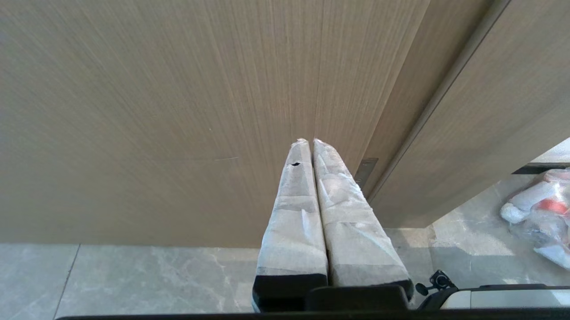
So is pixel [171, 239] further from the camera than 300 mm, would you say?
Yes.
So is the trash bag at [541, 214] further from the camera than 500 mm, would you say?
Yes.
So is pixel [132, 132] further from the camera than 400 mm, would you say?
No.
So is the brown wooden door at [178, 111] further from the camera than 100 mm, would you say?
Yes.
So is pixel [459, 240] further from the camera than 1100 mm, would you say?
No.
